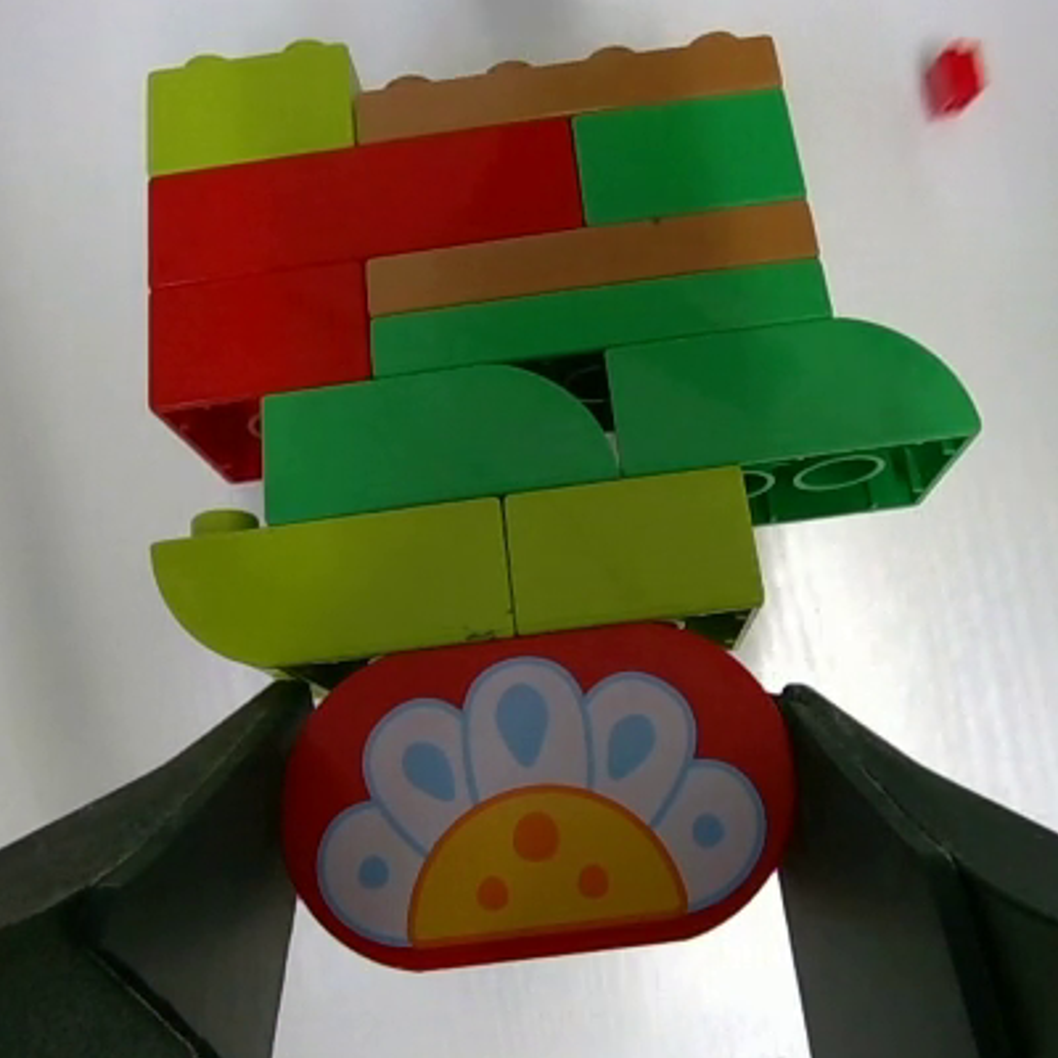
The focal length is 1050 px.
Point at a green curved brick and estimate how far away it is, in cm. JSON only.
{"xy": [472, 432], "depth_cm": 13.7}
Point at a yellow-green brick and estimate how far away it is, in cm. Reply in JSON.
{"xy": [218, 109], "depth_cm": 15.3}
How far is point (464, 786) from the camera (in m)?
0.124
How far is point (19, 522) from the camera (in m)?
0.263
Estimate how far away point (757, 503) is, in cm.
15.6
